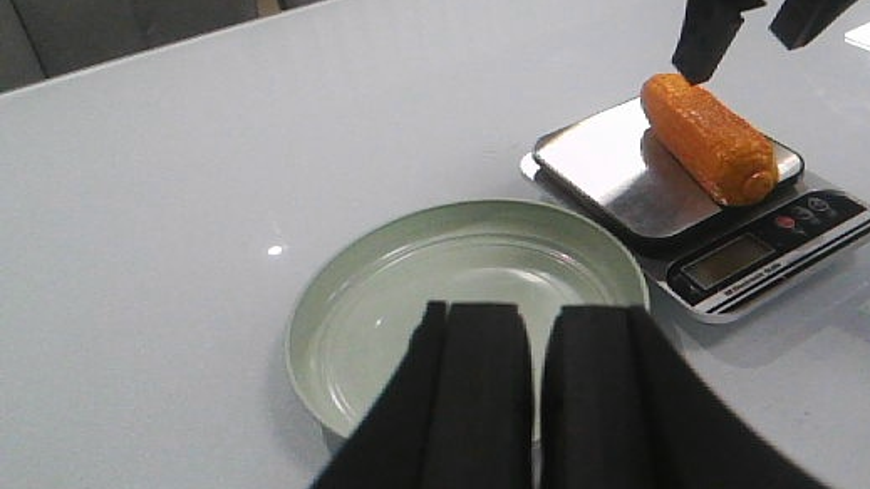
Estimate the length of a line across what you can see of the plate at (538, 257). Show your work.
Actual span ≈ 19.6 cm
Opposite edges: (286, 344), (637, 267)
Span in the image = √((637 − 286)² + (344 − 267)²) = 359 px
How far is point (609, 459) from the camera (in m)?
0.084
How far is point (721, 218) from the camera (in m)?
0.493
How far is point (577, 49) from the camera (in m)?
0.768
